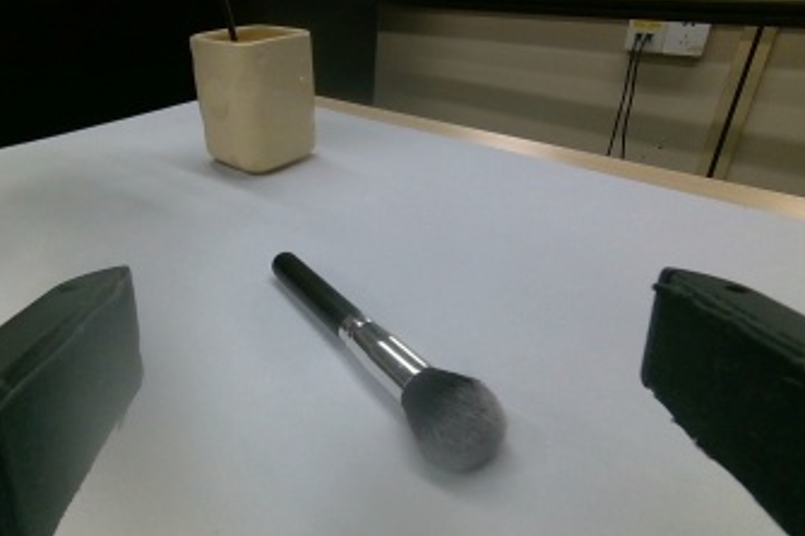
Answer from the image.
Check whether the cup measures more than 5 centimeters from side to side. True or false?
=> true
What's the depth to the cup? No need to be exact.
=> roughly 40 centimeters
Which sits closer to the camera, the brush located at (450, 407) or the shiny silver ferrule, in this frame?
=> the brush
